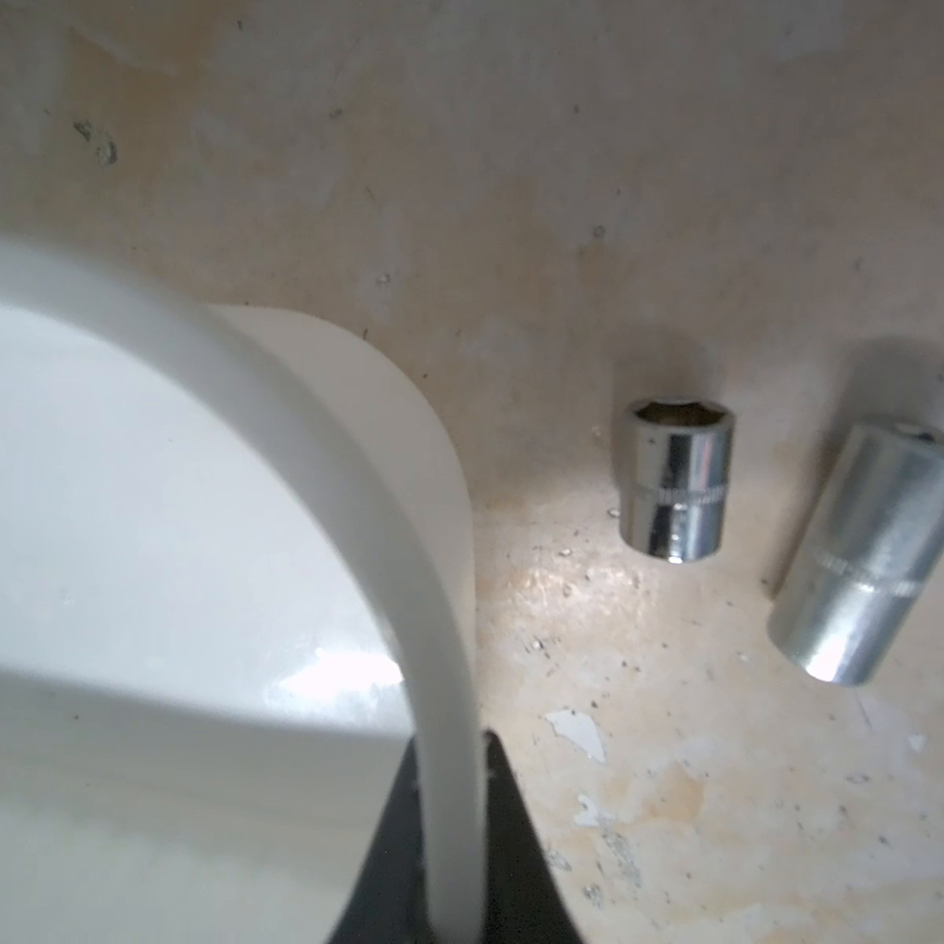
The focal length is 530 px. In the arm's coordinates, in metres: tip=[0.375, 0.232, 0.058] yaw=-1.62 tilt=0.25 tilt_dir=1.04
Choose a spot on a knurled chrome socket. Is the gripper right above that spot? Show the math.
Knurled chrome socket: pixel (905, 480)
Going straight down, the gripper lands at: (475, 610)
Offset right in the image ~ 0.074 m
Offset up in the image ~ 0.048 m
Image right, in the arm's axes = (cos(yaw), sin(yaw)) = (cos(-1.62), sin(-1.62)) = (-0.049, -0.999)
Image up, in the arm's axes = (-sin(yaw), cos(yaw)) = (0.999, -0.049)
Move = offset right * image right + offset up * image up = 0.074 * (-0.049, -0.999) + 0.048 * (0.999, -0.049) = (0.044, -0.076) m
New position = tip + move = (0.375, 0.232) + (0.044, -0.076) = (0.419, 0.156) m
Length of the move = sqrt(0.044**2 + (-0.076)**2) = 0.088 m
Lined up (within 0.02 m)? 0.088 >= 0.02, so no
